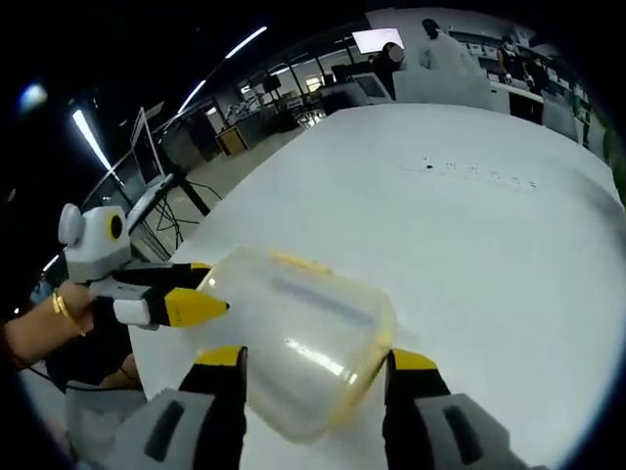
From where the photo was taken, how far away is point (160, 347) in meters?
0.25

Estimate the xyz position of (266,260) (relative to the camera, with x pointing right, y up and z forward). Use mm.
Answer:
(-45, -10, 192)

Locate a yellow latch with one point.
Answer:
(298, 261)

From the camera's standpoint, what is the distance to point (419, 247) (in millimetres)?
211

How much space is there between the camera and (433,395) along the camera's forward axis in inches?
2.21

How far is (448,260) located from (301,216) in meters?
0.23

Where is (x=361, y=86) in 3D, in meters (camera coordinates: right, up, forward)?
(0.487, 1.685, 1.579)

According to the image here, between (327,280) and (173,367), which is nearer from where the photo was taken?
(327,280)

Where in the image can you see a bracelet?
[61,305]

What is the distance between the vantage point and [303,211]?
33.4 cm

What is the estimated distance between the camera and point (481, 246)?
17.5 centimetres

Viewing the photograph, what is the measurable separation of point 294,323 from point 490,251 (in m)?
0.22

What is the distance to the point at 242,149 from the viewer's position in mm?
3982

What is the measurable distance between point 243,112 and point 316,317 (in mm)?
5209

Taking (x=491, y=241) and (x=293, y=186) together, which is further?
(x=293, y=186)

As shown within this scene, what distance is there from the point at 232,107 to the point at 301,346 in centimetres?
532.9

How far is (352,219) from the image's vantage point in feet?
0.92

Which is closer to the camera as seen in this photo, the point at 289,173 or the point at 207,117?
the point at 289,173

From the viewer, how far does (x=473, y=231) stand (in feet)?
0.63
